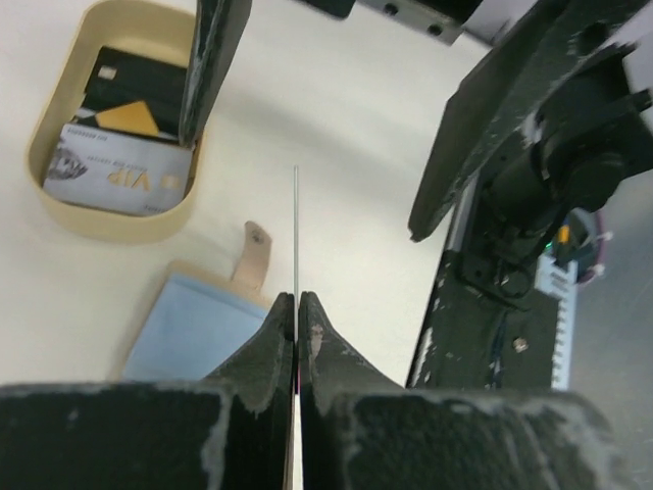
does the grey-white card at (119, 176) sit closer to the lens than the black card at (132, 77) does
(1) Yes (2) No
1
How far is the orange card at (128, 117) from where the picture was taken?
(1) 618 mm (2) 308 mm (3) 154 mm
2
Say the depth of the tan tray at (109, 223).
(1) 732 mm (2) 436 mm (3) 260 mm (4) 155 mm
3
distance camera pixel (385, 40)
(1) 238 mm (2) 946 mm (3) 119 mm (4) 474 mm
4
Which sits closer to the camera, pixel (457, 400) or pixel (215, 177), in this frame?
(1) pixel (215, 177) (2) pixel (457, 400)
2
